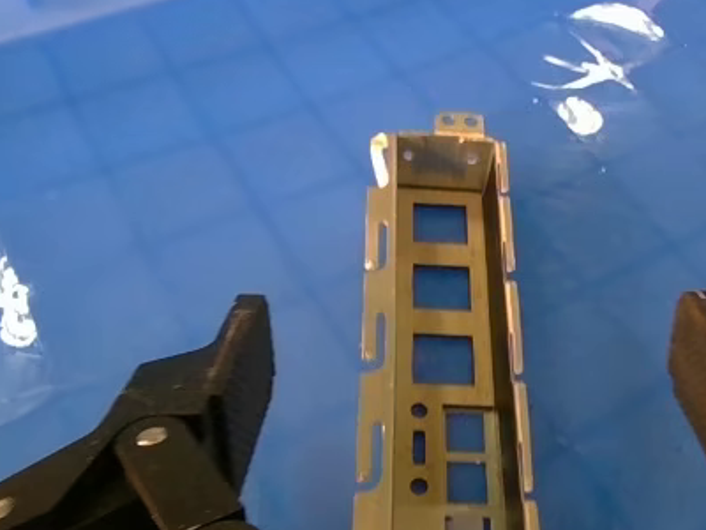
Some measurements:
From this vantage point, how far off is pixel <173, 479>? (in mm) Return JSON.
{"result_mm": 104}
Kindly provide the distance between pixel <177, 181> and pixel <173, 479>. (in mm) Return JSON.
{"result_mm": 134}
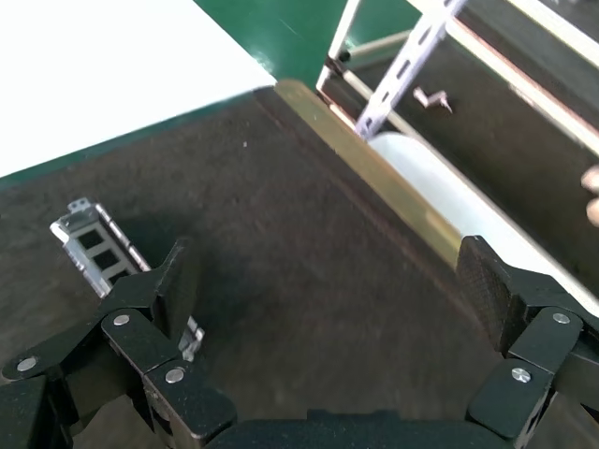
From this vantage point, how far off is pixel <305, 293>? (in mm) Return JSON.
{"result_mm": 327}
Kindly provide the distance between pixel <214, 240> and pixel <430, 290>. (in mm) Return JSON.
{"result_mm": 194}
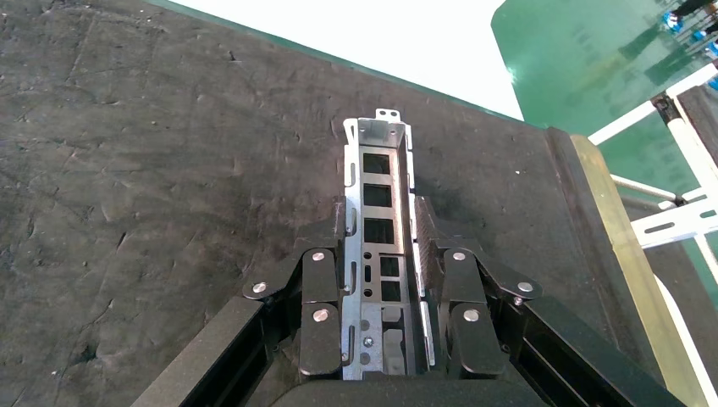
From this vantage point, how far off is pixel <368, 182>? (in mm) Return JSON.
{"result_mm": 180}
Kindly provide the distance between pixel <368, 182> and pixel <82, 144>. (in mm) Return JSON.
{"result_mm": 120}
